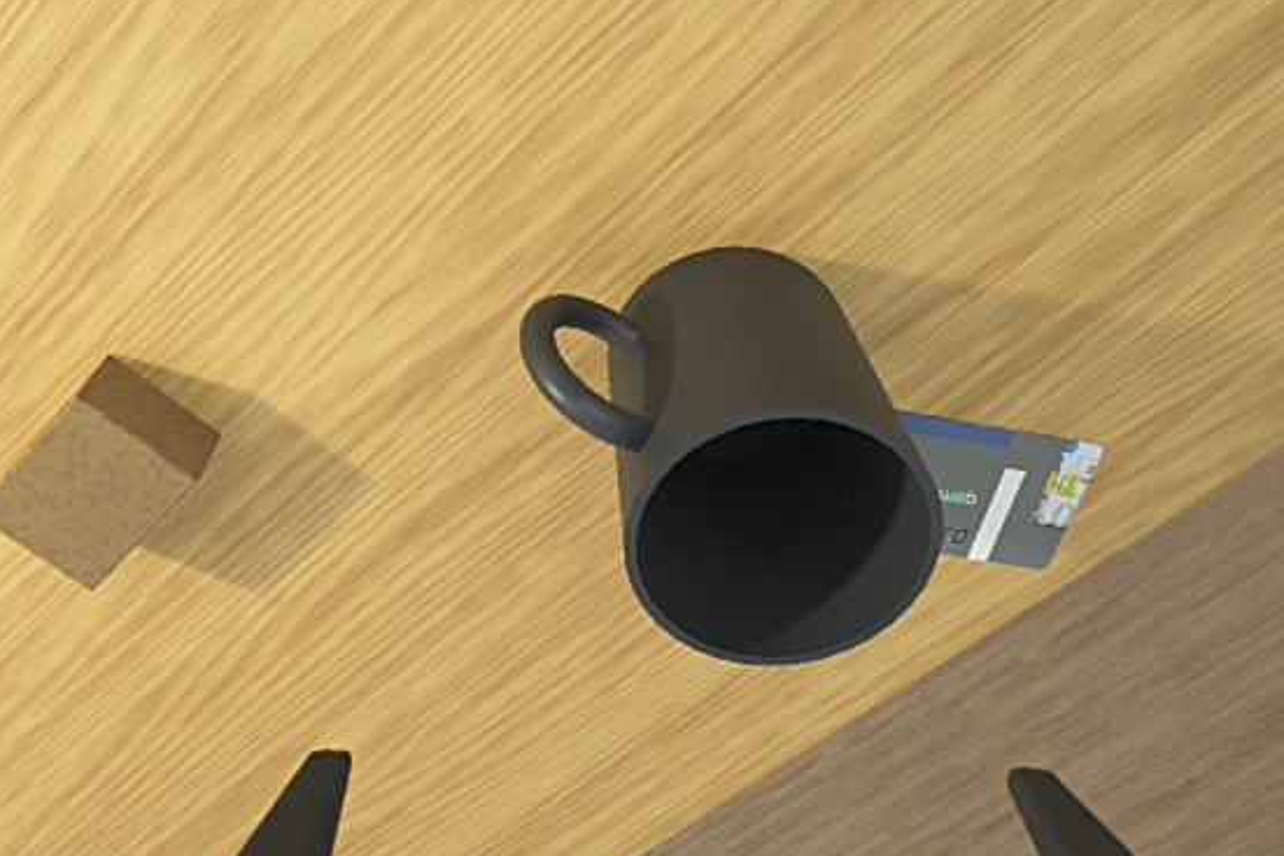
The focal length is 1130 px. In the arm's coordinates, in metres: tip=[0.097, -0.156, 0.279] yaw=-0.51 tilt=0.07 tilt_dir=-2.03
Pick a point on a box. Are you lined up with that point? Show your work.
Box: pixel (101, 474)
Where the gripper would land: (610, 220)
Error right in the picture: about -0.160 m
Error up in the picture: about -0.080 m
Picture right, in the arm's axes = (cos(yaw), sin(yaw)) = (cos(-0.51), sin(-0.51)) = (0.873, -0.488)
Picture up, in the arm's axes = (-sin(yaw), cos(yaw)) = (0.488, 0.873)
Move = error right * picture right + error up * picture up = -0.160 * (0.873, -0.488) + (-0.080) * (0.488, 0.873) = (-0.179, 0.008) m
Goal = tip + move = (0.097, -0.156) + (-0.179, 0.008) = (-0.082, -0.148) m
Distance to move = sqrt((-0.179)^2 + 0.008^2) = 0.179 m
Lined up (within 0.02 m)? 0.179 >= 0.02, so no
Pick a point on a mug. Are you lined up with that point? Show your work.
Mug: pixel (753, 497)
Where the gripper would land: (610, 220)
Error right in the picture: about 0.049 m
Error up in the picture: about -0.084 m
Picture right, in the arm's axes = (cos(yaw), sin(yaw)) = (cos(-0.51), sin(-0.51)) = (0.873, -0.488)
Picture up, in the arm's axes = (-sin(yaw), cos(yaw)) = (0.488, 0.873)
Move = error right * picture right + error up * picture up = 0.049 * (0.873, -0.488) + (-0.084) * (0.488, 0.873) = (0.002, -0.097) m
Goal = tip + move = (0.097, -0.156) + (0.002, -0.097) = (0.099, -0.253) m
Distance to move = sqrt(0.002^2 + (-0.097)^2) = 0.097 m
Lined up (within 0.02 m)? 0.097 >= 0.02, so no
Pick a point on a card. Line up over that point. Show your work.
Card: pixel (1003, 486)
Where the gripper would land: (610, 220)
Error right in the picture: about 0.141 m
Error up in the picture: about -0.094 m
Picture right, in the arm's axes = (cos(yaw), sin(yaw)) = (cos(-0.51), sin(-0.51)) = (0.873, -0.488)
Picture up, in the arm's axes = (-sin(yaw), cos(yaw)) = (0.488, 0.873)
Move = error right * picture right + error up * picture up = 0.141 * (0.873, -0.488) + (-0.094) * (0.488, 0.873) = (0.077, -0.151) m
Goal = tip + move = (0.097, -0.156) + (0.077, -0.151) = (0.174, -0.307) m
Distance to move = sqrt(0.077^2 + (-0.151)^2) = 0.169 m
Lined up before the move (within 0.02 m)? 0.169 >= 0.02, so no
